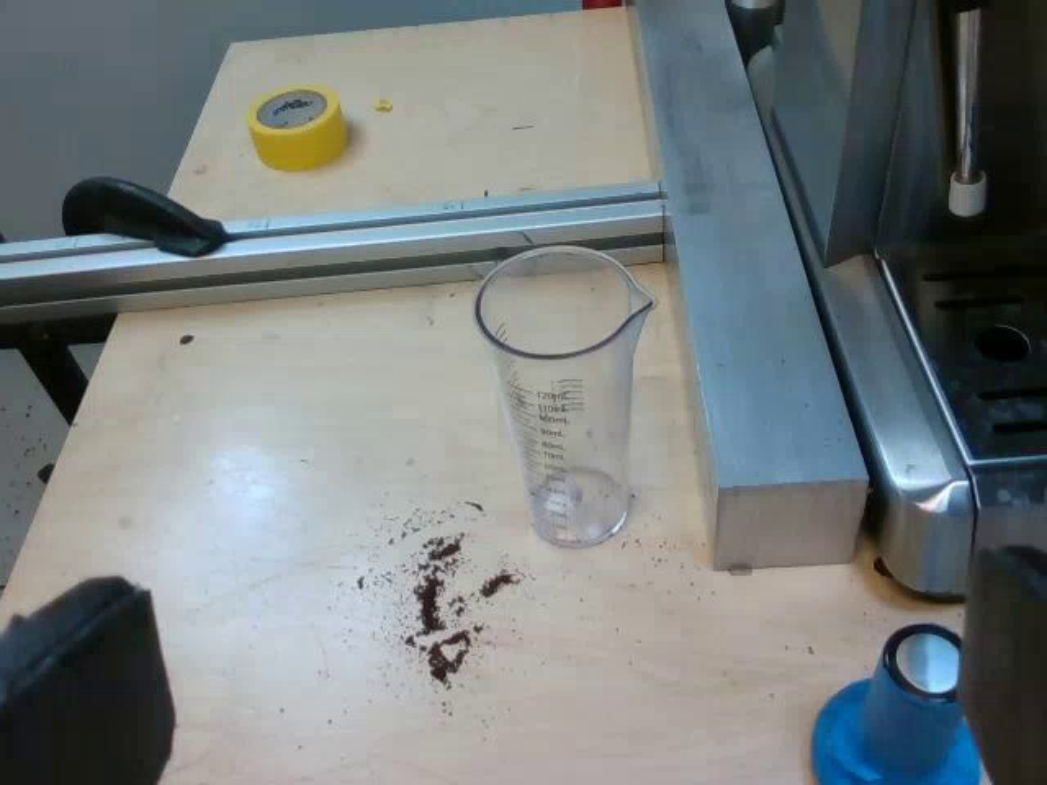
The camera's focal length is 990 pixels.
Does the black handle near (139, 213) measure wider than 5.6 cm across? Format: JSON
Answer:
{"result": false}
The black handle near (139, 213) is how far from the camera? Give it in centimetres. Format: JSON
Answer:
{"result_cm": 50.3}
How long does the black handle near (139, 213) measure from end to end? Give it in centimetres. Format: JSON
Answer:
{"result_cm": 9.2}
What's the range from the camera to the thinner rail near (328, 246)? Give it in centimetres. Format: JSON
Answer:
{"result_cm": 49.5}
